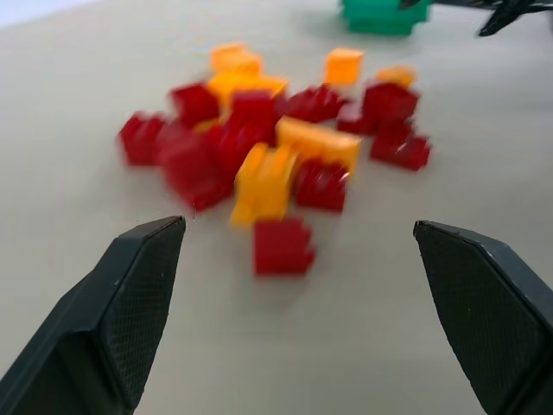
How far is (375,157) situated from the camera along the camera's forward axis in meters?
0.248

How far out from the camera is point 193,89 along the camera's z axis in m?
0.262

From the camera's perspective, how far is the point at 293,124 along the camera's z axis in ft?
0.738

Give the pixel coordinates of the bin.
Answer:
(384, 15)

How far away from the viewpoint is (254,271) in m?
0.176

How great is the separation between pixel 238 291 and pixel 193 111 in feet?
0.495

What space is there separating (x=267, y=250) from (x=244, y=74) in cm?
19.4

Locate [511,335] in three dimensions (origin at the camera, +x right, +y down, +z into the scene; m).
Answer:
(0.044, 0.024, 0.063)

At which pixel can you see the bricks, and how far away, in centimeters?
(277,172), 19.1 centimeters

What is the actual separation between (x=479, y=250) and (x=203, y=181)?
0.166 metres

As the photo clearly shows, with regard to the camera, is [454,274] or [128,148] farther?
[128,148]

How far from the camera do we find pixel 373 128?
262 mm

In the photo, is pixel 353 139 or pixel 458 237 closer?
pixel 458 237

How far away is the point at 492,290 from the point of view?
0.220ft

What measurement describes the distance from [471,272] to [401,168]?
7.18 inches

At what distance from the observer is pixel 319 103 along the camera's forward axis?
0.870 ft

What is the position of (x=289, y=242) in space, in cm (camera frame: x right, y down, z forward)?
(0.6, 1.7, 16.9)

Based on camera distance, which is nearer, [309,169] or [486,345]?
[486,345]

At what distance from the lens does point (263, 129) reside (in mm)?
232
